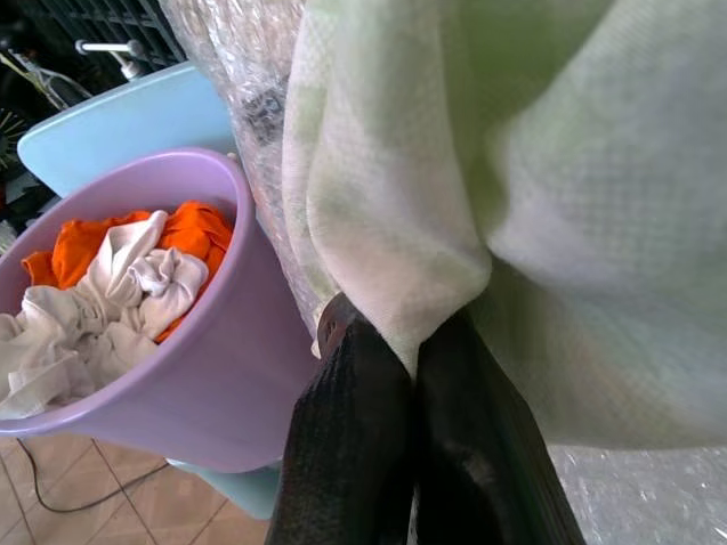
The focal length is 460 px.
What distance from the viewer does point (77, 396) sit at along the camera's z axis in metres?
0.391

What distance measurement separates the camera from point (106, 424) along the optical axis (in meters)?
0.350

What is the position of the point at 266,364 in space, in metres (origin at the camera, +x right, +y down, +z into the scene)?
(-0.095, 0.090, 0.453)

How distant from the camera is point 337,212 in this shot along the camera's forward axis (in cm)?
6.6

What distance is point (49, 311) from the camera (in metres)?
0.439

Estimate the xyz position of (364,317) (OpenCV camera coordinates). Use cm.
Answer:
(0.0, 0.7, 6.7)

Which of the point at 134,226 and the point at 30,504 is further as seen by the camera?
the point at 30,504

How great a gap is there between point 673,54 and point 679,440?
0.185 ft

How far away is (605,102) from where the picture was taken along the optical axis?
0.067 meters

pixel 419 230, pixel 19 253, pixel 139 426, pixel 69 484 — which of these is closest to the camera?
pixel 419 230

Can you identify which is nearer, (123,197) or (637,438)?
(637,438)

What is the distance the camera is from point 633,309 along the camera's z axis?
0.206ft

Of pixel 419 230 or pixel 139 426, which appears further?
pixel 139 426

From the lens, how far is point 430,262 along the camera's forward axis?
0.203 feet

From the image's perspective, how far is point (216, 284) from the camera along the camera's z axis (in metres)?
0.361

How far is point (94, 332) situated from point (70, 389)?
0.080 meters

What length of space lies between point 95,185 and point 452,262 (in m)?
0.581

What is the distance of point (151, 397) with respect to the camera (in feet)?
1.151

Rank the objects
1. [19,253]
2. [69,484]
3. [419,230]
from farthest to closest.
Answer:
[69,484] > [19,253] > [419,230]

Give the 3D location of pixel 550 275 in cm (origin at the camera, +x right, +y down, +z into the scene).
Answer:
(2.6, 0.0, 6.4)

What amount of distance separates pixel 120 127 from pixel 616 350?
60.0cm

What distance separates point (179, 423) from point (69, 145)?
376 millimetres
